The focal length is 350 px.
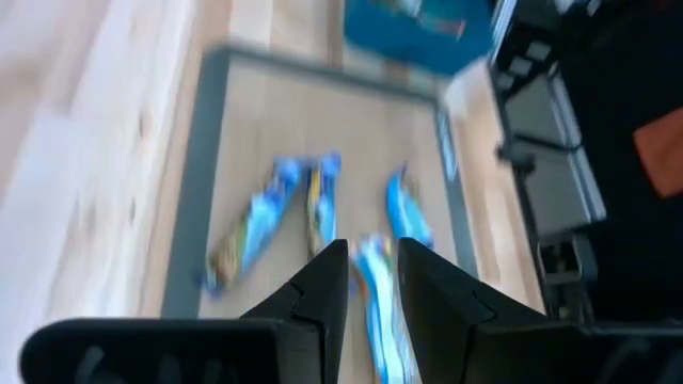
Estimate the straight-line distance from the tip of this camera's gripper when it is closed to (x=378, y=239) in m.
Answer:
0.22

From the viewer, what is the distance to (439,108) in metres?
0.45

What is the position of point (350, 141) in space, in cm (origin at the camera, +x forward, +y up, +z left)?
(37.3, 5.8, -0.7)

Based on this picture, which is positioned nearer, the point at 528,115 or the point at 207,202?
the point at 207,202

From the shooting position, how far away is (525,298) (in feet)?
1.24

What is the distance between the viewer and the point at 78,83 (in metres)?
0.29

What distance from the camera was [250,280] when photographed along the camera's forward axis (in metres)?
0.28

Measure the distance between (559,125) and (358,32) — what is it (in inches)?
83.48

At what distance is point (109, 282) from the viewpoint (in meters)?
0.25

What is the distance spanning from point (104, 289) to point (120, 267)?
0.02 meters

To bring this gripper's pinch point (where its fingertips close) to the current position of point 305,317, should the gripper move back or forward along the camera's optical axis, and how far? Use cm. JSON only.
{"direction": "back", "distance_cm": 5.0}

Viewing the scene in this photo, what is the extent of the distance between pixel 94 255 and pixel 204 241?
7.5 centimetres

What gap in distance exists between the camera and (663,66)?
1.68 m

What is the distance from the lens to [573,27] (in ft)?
2.06

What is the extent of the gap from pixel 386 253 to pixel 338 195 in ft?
0.24

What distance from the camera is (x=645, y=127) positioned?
168.4 centimetres

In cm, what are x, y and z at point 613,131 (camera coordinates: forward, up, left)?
(184.4, 34.4, -145.1)

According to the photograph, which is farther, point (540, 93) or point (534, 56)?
point (540, 93)

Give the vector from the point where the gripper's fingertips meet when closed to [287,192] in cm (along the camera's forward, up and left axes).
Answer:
(18.1, 2.1, 5.7)

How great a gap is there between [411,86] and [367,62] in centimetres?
6.4

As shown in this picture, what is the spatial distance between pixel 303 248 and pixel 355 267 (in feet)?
0.16

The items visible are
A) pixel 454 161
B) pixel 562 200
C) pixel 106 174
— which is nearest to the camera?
pixel 106 174

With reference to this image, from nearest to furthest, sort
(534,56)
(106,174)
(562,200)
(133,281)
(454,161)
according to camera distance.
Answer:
1. (133,281)
2. (106,174)
3. (454,161)
4. (534,56)
5. (562,200)

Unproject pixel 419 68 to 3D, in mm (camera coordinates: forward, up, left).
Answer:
(458, 168, -101)

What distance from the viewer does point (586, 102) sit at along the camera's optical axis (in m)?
2.02

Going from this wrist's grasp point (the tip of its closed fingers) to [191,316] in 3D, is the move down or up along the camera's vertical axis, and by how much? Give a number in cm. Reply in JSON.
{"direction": "down", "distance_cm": 7.1}

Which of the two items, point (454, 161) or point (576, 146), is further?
point (576, 146)
